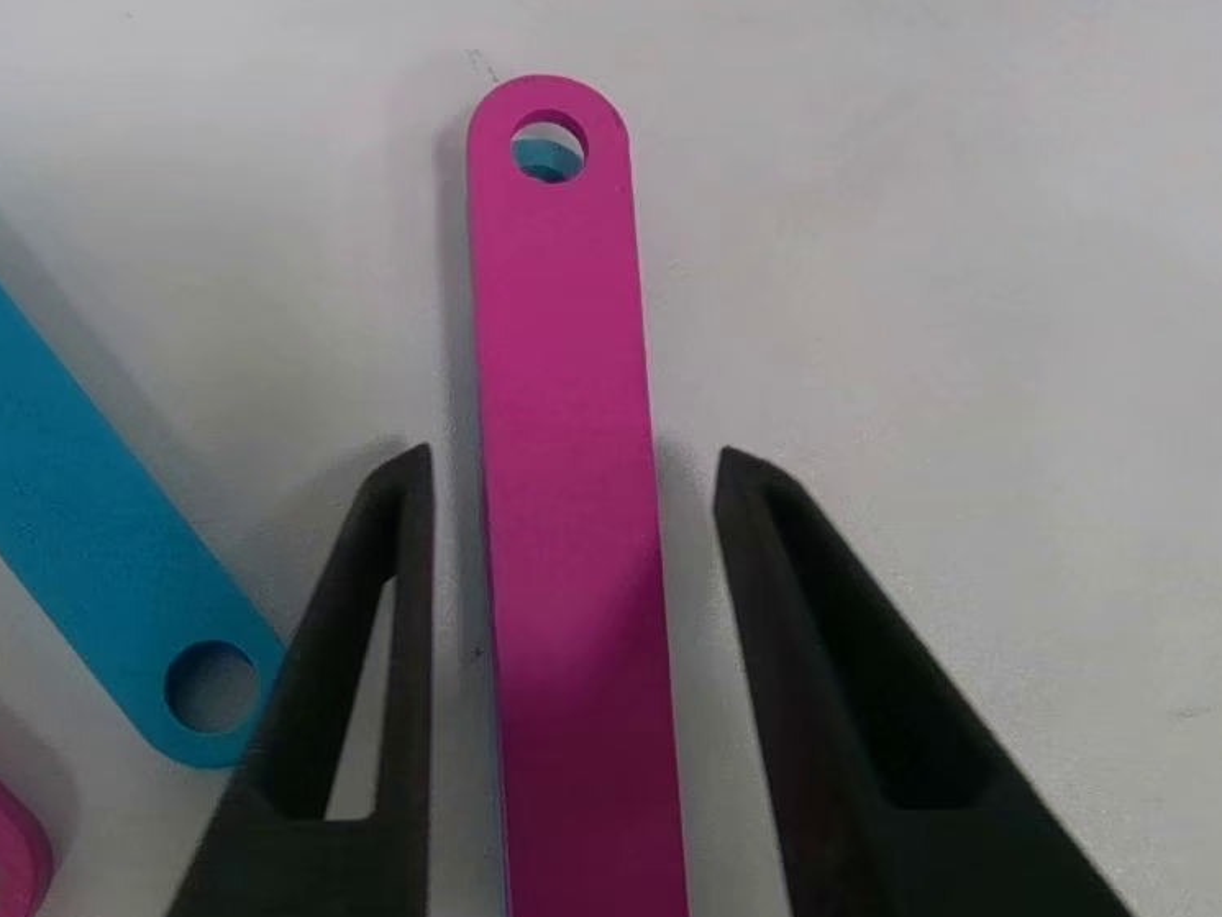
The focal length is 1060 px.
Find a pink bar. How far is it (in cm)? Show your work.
Pixel: (594, 840)
Edge pixels: (492, 593), (661, 580)
Size in the image = √((661 − 492)² + (593 − 580)²) = 169 px
True size ≈ 2.0 cm
Distance from the camera = focal length × true size ÷ size in the image = 1060 × 2.0 ÷ 169 = 12.5 cm
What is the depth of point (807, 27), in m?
0.15
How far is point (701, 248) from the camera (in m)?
0.14
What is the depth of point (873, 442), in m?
0.14
